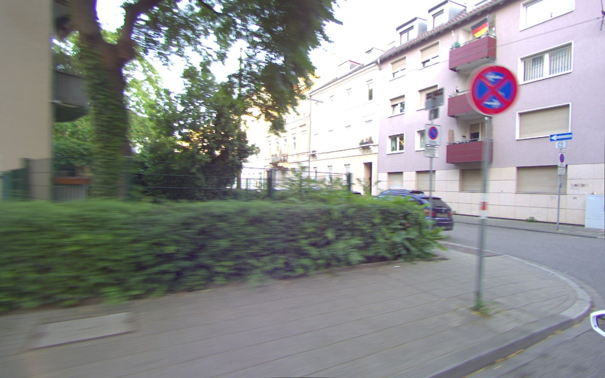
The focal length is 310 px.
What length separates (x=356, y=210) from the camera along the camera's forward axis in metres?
5.63

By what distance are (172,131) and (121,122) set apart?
28.6 feet

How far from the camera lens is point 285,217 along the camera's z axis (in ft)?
15.8

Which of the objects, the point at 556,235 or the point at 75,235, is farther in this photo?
the point at 556,235

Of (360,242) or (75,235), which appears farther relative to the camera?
(360,242)

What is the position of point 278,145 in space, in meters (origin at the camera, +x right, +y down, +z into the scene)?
(-3.49, -5.84, 41.37)

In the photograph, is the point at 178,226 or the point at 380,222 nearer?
the point at 178,226

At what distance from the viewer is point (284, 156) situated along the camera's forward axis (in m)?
39.5

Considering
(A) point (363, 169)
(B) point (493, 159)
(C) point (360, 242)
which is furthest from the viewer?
(A) point (363, 169)

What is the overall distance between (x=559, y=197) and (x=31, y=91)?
67.2 ft

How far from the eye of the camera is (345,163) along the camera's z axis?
2925 centimetres

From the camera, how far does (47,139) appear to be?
8.17 metres

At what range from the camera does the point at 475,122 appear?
12.3 ft

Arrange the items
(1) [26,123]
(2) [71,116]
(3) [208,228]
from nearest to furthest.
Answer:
(3) [208,228], (1) [26,123], (2) [71,116]

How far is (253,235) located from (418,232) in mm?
3839

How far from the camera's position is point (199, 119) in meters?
15.3

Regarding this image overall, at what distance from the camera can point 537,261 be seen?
7171 mm

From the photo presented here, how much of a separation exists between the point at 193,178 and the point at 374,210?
11.9 metres

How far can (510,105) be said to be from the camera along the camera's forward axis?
3680mm

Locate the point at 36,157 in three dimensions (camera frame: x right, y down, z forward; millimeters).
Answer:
(-6872, -822, 7947)

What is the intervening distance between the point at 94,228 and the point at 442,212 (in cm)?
974

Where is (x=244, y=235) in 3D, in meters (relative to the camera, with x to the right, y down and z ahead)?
(-0.85, 0.61, 4.43)

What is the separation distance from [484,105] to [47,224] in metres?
5.08
